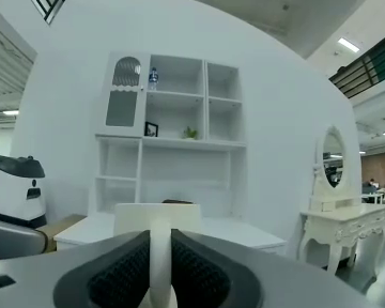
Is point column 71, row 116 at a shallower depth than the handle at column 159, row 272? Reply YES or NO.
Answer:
NO.
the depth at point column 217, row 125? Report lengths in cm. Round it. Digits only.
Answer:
132
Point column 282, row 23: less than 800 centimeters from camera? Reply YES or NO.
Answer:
YES.
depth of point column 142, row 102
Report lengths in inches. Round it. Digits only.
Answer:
37
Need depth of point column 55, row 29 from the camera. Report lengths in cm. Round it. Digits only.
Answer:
123
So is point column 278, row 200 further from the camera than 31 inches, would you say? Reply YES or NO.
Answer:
YES.
